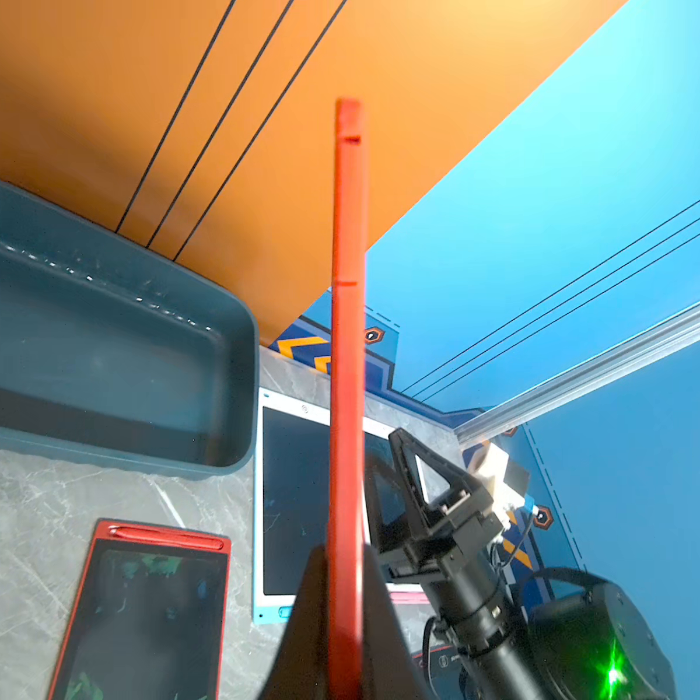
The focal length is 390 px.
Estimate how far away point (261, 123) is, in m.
0.41
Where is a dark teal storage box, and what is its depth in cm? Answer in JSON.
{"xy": [7, 329], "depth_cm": 40.3}
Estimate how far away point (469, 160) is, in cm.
47.2
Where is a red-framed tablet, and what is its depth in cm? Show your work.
Position in the image: (143, 637)
Edges: (73, 608), (223, 623)
Span in the image = sqrt((223 - 73)**2 + (623 - 608)**2) = 151 px
Real span ~ 14.1 cm
Distance = focal length * real span / span in the image = 390 * 14.1 / 151 = 36.4 cm
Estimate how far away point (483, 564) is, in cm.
30.0
